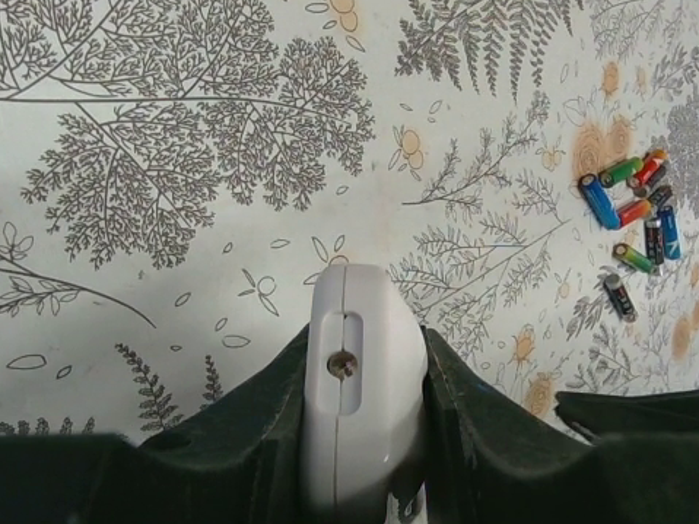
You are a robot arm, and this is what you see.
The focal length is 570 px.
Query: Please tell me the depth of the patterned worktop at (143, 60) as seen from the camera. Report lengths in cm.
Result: 16.2 centimetres
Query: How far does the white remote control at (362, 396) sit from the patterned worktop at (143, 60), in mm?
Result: 120 millimetres
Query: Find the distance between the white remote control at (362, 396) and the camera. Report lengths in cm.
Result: 9.3 centimetres
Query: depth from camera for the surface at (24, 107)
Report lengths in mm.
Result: 144 millimetres
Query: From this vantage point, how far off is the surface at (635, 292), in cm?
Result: 38.9 centimetres
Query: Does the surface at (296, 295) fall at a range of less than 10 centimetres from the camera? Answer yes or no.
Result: no
